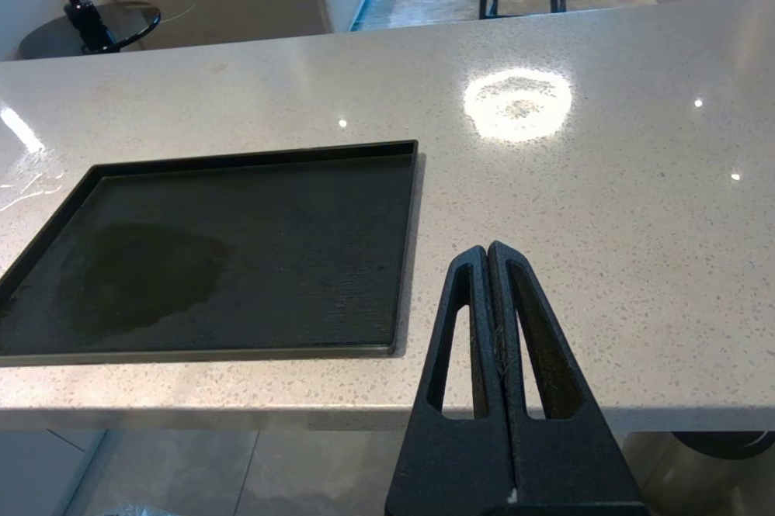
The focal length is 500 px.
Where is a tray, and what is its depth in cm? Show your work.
Position in the image: (206, 258)
Opposite edges: (17, 259), (405, 247)
Size in pixels = √((405 − 17)² + (259 − 247)²) = 388 px
Physical size ≈ 35.7 cm
Depth = focal length × physical size ÷ size in pixels = 500 × 35.7 ÷ 388 = 46.0 cm
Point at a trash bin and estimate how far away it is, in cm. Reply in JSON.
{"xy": [685, 464], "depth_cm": 85.1}
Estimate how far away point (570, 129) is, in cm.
51.1
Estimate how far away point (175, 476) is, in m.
1.165
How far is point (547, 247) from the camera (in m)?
0.409
